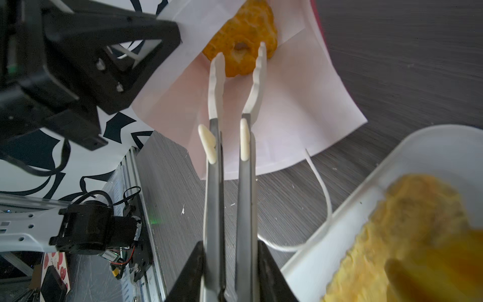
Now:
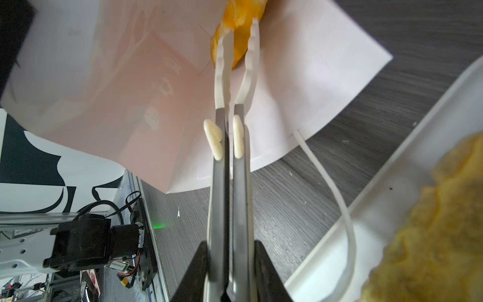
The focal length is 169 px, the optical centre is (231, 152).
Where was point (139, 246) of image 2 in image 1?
[135, 239]
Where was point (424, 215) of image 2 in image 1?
[378, 216]
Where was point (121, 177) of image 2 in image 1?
[113, 171]
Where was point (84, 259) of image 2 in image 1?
[88, 243]
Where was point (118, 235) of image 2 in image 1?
[117, 225]
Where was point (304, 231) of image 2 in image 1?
[300, 229]
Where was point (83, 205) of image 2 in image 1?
[67, 193]
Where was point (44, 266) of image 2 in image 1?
[50, 243]
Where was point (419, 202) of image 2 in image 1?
[376, 209]
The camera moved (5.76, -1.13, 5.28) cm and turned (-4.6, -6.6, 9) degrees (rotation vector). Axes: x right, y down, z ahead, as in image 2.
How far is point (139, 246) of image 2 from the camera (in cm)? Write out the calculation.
Match in image 1: (135, 239)
Lens distortion: small, but non-square pixels can throw off triangulation
Estimated depth: about 38.1 cm
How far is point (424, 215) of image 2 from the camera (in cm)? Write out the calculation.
Match in image 1: (378, 216)
Lens distortion: small, but non-square pixels can throw off triangulation
Estimated depth: about 8.9 cm
